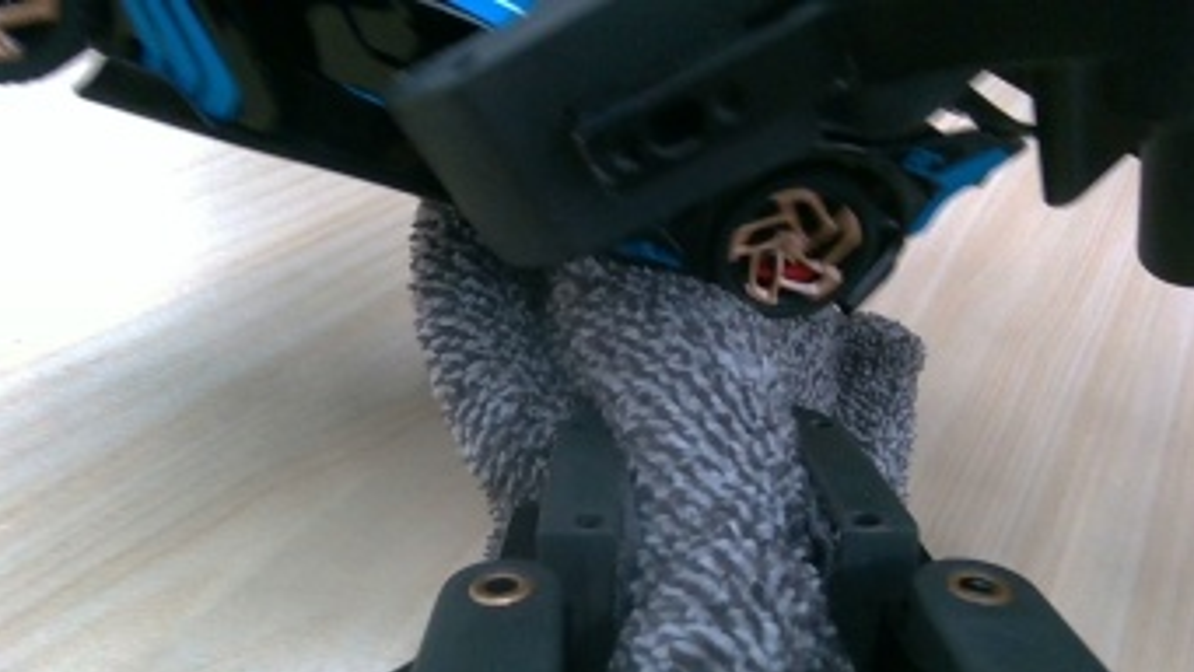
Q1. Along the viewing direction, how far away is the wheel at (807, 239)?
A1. Relative to the camera, the wheel at (807, 239) sits at a depth of 3.8 inches.

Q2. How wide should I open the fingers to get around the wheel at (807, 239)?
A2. The estimated width of the wheel at (807, 239) is 0.7 inches.

